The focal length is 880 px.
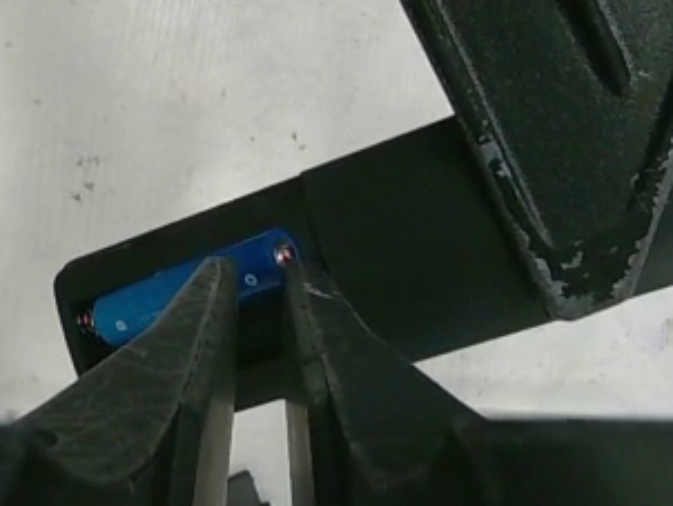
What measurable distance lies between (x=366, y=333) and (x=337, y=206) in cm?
4.4

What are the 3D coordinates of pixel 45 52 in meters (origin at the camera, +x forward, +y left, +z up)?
(0.386, 0.133, 0.091)

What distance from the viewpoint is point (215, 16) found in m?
0.414

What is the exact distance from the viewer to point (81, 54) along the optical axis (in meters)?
0.392

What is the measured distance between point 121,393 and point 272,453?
0.341 m

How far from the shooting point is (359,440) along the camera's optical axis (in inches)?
2.99

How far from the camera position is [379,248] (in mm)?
149

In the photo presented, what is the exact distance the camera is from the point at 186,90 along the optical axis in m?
0.409

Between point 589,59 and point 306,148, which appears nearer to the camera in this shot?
point 589,59

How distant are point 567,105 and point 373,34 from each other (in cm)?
32.3

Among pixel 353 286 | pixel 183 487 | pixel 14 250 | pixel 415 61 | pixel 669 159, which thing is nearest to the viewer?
pixel 183 487

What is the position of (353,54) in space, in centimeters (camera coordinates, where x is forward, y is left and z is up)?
(43.8, -0.8, 10.0)

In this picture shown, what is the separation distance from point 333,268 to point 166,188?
268 mm

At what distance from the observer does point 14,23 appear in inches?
15.02

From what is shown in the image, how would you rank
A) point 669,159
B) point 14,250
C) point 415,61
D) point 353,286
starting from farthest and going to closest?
point 415,61, point 14,250, point 353,286, point 669,159

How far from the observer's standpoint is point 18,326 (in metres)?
0.381

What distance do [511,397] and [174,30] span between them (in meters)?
0.250

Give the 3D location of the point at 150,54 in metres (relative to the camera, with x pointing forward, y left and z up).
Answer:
(0.403, 0.088, 0.093)

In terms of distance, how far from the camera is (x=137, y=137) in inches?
15.75

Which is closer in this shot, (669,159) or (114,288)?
(669,159)

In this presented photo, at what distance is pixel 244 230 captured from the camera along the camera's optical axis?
15.6 centimetres

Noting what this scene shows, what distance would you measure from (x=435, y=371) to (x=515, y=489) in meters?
0.422
